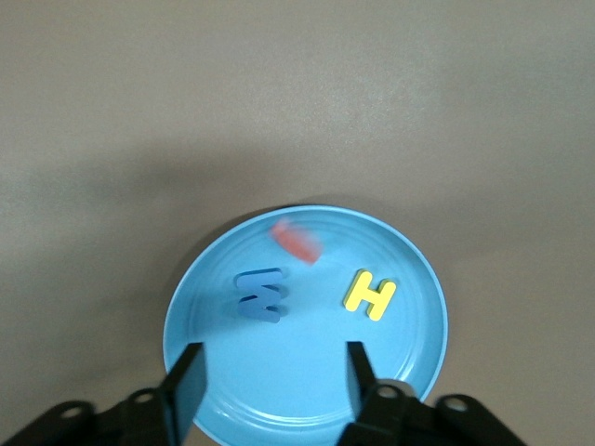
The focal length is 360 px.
(1) How far into the scene is the surface at (x=45, y=303), counting from the camera?
(a) 0.247 m
(b) 0.116 m
(c) 0.527 m
Solution: a
(2) Does the surface at (x=496, y=203) sit beyond the 0.16 m mark from the camera?
(a) No
(b) Yes
Solution: b
(3) Say how far the surface at (x=142, y=321) is from the surface at (x=496, y=203).
(a) 0.273 m
(b) 0.589 m
Solution: a
(4) What depth does the camera see the surface at (x=519, y=71) at?
(a) 0.161 m
(b) 0.249 m
Solution: b
